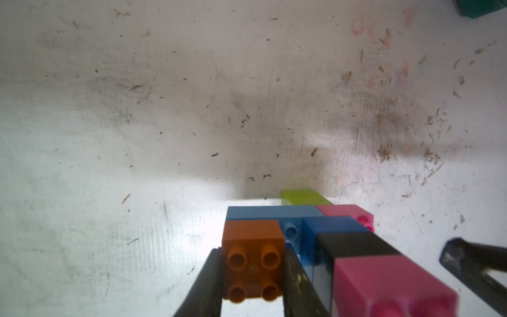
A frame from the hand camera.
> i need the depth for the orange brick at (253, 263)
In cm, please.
8.6 cm from the camera.
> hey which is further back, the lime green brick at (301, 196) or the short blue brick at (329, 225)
Probably the lime green brick.
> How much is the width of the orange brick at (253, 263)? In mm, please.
My estimate is 27 mm.
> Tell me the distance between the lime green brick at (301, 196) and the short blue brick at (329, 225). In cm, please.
Roughly 4.7 cm.
